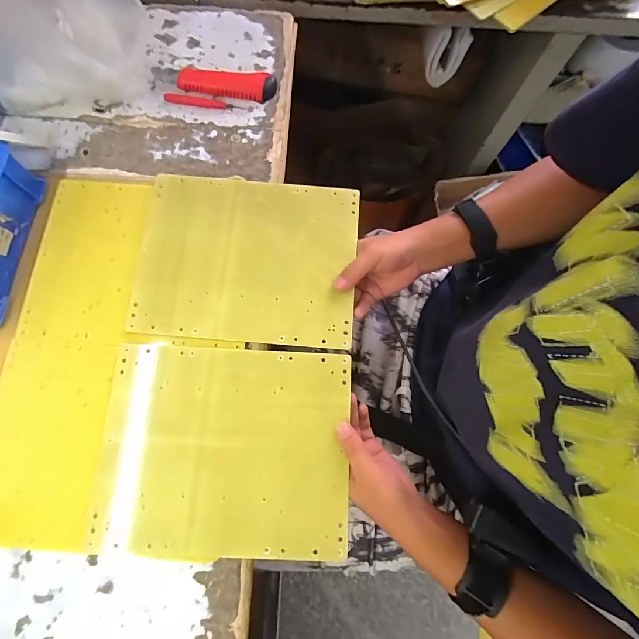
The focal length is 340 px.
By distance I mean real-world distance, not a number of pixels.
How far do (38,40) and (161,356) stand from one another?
1.096ft

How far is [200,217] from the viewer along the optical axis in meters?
0.391

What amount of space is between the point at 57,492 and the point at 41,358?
13.5 cm

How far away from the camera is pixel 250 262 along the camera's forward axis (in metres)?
0.380

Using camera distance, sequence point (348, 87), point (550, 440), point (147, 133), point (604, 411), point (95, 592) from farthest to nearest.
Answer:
point (348, 87), point (147, 133), point (95, 592), point (550, 440), point (604, 411)

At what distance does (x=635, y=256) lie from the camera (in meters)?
0.193

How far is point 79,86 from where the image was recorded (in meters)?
0.375

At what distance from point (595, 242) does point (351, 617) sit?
1.117m

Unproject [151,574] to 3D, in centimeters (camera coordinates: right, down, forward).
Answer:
(-15.6, 23.6, 31.5)

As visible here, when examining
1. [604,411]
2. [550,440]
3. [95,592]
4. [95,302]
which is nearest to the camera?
[604,411]

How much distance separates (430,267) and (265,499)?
12.21 inches

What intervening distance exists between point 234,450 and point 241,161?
343 millimetres

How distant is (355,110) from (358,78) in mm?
73

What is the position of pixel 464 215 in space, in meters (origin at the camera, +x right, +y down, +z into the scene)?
(0.165, -0.119, 0.387)

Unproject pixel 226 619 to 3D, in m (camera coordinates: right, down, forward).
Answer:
(-0.085, 0.274, 0.312)

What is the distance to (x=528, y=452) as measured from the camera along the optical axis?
0.262 metres

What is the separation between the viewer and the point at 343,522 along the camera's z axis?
1.078 ft

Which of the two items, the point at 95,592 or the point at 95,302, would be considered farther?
the point at 95,302

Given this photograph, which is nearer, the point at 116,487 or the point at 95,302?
the point at 116,487

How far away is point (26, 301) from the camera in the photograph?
375 millimetres

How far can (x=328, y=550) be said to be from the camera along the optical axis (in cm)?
32.1

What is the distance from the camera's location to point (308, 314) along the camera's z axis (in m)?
0.377

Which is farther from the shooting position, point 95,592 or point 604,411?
point 95,592
